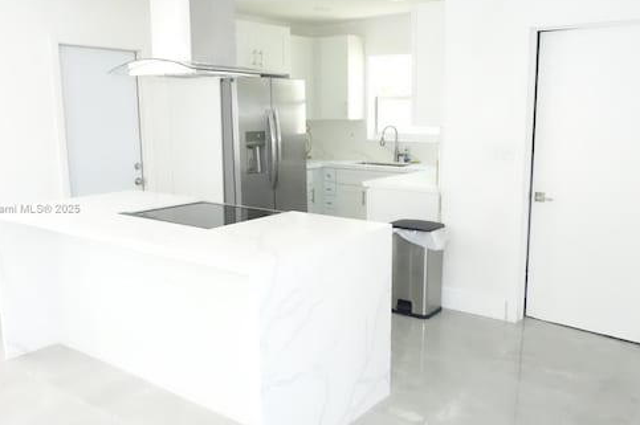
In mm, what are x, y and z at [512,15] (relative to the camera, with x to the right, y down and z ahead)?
(1260, -1294, 3728)

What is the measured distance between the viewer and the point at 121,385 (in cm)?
317

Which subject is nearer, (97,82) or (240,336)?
(240,336)

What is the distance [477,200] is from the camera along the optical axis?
4059 mm

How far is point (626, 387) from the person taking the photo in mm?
3023

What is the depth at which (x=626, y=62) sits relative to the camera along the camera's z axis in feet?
11.2

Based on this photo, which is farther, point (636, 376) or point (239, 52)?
point (239, 52)

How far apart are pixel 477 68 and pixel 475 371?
2.03 metres

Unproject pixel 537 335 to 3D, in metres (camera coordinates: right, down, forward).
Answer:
(1.43, 0.81, 3.75)

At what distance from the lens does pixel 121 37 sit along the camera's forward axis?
4.92 m

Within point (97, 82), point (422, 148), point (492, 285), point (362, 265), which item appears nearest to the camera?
point (362, 265)

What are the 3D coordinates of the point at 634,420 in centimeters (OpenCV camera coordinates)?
(149, 99, 270)

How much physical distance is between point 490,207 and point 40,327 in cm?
307

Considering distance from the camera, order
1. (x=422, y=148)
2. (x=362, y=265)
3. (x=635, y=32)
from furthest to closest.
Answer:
(x=422, y=148), (x=635, y=32), (x=362, y=265)

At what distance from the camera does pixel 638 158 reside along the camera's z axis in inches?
136

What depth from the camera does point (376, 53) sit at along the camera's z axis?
21.2 ft

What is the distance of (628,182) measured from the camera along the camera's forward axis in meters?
3.51

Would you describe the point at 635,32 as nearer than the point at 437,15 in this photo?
Yes

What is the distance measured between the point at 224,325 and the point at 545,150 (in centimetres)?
243

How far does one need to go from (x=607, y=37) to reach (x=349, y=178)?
3.22m

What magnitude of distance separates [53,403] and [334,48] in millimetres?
4701

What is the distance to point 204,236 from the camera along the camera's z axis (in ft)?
8.67

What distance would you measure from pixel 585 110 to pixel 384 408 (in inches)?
89.0
